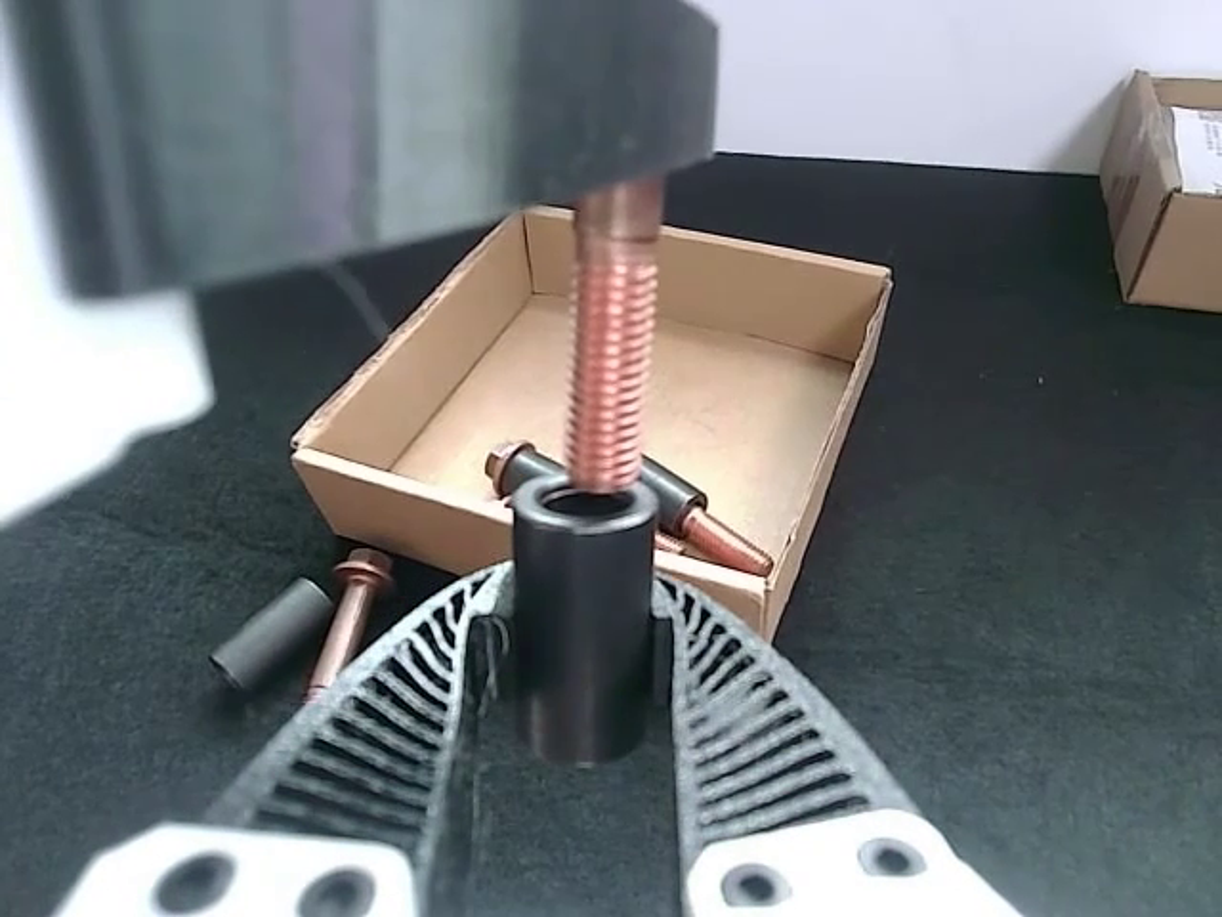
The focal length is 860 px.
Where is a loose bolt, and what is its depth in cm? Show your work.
Pixel: (346, 612)
Edge pixels: (310, 682), (375, 550)
Span in pixels = √((375 - 310)² + (682 - 550)²) = 147 px
Real span ≈ 4.5 cm
Depth = focal length · real span / span in pixels = 860 · 4.5 / 147 = 26.3 cm
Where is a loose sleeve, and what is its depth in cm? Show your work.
Pixel: (270, 637)
Edge pixels: (256, 615), (293, 656)
Span in pixels = √((293 - 256)² + (656 - 615)²) = 55 px
Real span ≈ 1.7 cm
Depth = focal length · real span / span in pixels = 860 · 1.7 / 55 = 26.6 cm
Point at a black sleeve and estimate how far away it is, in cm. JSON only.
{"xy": [583, 660], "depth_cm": 11.5}
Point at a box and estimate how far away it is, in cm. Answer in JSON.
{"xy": [716, 258], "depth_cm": 34.1}
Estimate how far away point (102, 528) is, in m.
0.32
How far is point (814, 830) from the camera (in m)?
0.08
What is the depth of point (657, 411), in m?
0.33
